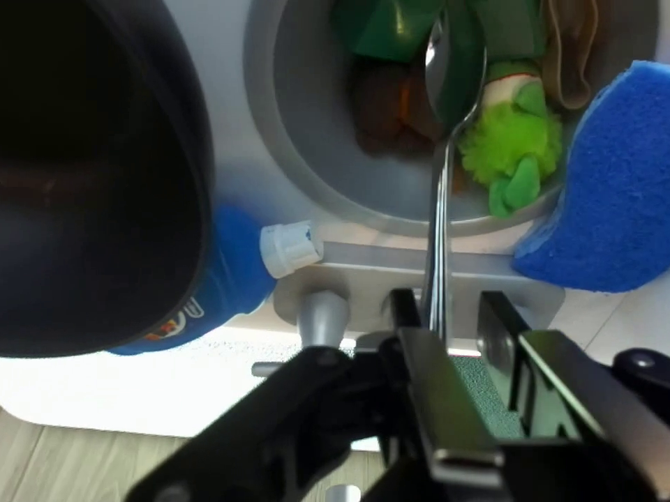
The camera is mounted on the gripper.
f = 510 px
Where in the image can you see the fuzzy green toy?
(511,149)

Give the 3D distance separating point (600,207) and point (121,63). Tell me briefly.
Taking depth into account, point (600,207) and point (121,63) are 19.7 centimeters apart.

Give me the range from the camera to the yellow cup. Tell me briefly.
I can't see the yellow cup here.

